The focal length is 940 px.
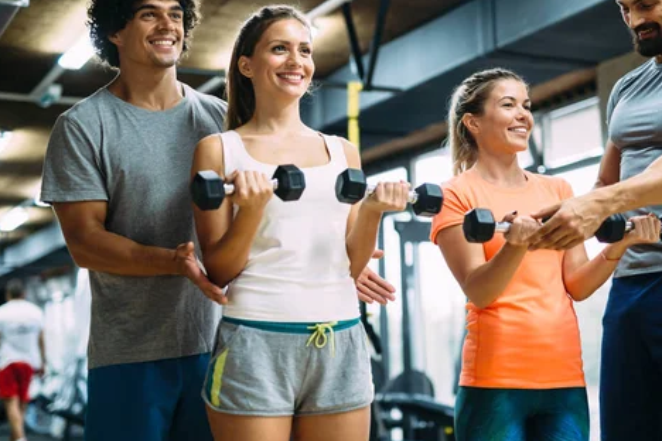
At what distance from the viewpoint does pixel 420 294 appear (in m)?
9.01

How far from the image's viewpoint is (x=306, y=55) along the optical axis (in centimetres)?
190

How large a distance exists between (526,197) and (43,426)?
1211cm

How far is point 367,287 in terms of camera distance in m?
2.03

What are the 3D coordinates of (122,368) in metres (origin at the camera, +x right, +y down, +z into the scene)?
(-0.41, 0.29, 1.87)

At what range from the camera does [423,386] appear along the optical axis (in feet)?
23.6

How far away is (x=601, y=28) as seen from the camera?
5653 mm

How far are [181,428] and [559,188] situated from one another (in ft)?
3.45

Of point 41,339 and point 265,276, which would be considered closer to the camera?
point 265,276

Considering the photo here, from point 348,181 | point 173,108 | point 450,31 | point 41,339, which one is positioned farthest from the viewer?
point 41,339

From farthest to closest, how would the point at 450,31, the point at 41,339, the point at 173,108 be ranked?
the point at 41,339 → the point at 450,31 → the point at 173,108

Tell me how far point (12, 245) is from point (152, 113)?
17.2m

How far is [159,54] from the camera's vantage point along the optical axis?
6.37 feet

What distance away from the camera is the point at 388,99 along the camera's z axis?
290 inches

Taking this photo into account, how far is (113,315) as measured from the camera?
74.7 inches

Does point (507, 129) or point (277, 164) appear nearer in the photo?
point (277, 164)

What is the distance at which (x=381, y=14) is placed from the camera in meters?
6.20

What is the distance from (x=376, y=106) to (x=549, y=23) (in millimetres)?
2198

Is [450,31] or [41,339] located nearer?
[450,31]

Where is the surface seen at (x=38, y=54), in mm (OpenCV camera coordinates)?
(-2322, -1323, 7529)

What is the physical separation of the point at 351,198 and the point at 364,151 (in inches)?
311

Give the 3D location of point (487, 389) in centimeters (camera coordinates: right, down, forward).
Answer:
(34, 36, 201)

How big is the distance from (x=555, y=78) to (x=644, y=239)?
5.43 metres
